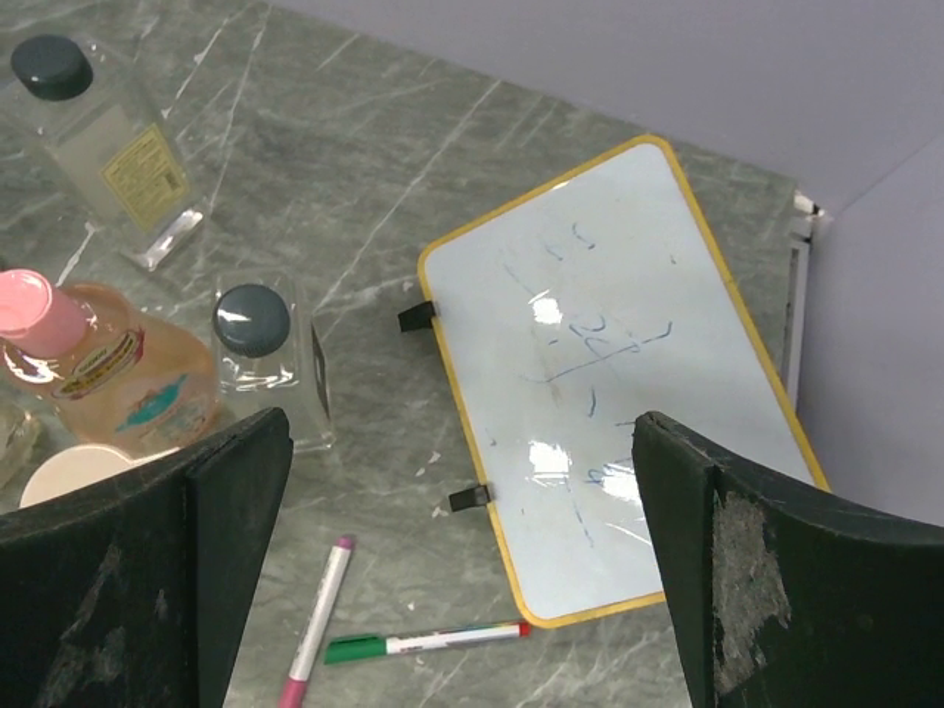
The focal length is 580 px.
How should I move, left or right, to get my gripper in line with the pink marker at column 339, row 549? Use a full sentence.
To center on the pink marker at column 339, row 549, the arm must translate left.
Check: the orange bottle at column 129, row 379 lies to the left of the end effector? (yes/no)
yes
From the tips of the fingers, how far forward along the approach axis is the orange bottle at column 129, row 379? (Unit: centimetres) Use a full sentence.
The axial distance from the jaws to the orange bottle at column 129, row 379 is 10.0 centimetres.
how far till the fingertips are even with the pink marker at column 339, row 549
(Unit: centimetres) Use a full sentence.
Moving straight along its axis, the tool tip reaches the level of the pink marker at column 339, row 549 after 6.9 centimetres.
